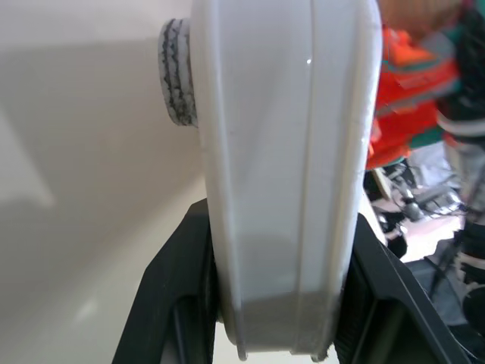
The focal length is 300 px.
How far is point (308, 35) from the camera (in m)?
0.054
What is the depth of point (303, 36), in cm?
5.4
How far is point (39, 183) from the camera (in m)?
0.106
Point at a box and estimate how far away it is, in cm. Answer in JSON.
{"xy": [288, 167], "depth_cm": 5.7}
